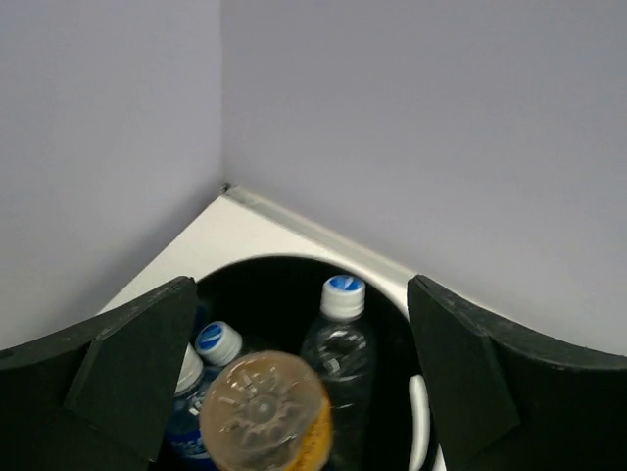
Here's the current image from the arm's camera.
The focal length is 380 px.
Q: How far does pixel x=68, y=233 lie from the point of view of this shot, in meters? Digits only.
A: 0.433
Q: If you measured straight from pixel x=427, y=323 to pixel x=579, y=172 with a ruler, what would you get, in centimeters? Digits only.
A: 41.3
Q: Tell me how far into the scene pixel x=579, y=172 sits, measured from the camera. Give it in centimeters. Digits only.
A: 42.8
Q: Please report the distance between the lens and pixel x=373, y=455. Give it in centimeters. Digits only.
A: 31.5
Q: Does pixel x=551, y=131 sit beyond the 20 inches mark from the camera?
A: no
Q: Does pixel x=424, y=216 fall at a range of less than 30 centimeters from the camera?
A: no
